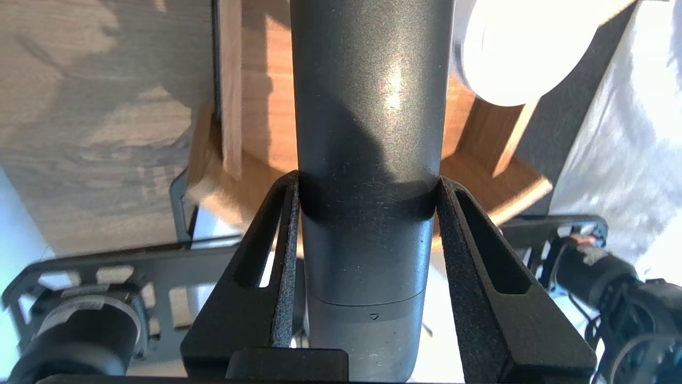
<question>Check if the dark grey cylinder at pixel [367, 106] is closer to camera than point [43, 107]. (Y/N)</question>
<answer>Y</answer>
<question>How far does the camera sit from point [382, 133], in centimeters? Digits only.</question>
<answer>10.3</answer>
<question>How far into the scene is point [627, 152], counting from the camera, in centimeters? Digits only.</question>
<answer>58.0</answer>
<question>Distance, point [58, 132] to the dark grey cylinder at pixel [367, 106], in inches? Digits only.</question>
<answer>35.7</answer>
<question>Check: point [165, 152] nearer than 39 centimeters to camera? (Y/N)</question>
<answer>N</answer>
